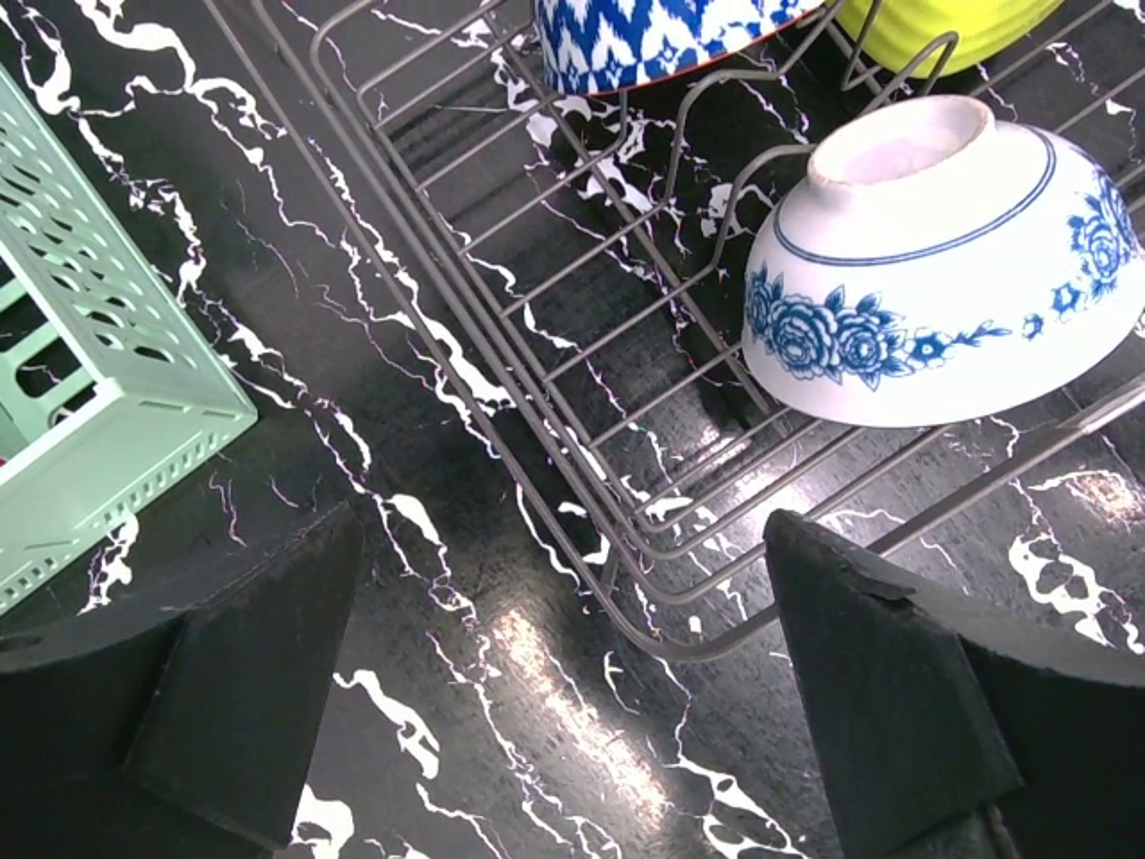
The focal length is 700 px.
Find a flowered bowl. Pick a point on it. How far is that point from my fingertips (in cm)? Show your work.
Where the fingertips would meet: pixel (566, 527), depth ≈ 14.9 cm
Flowered bowl: pixel (949, 269), depth ≈ 17.7 cm
Forward = object depth − fingertip depth = 17.7 − 14.9 = 2.8 cm
Right of the fingertips ≈ 9.7 cm
Down from the fingertips ≈ -6.2 cm
Distance = √(forward² + right² + down²) = √(2.8² + 9.7² + (-6.2)²) = 11.8 cm
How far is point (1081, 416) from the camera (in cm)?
17.4
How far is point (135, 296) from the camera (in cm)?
26.0
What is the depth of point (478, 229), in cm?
29.0
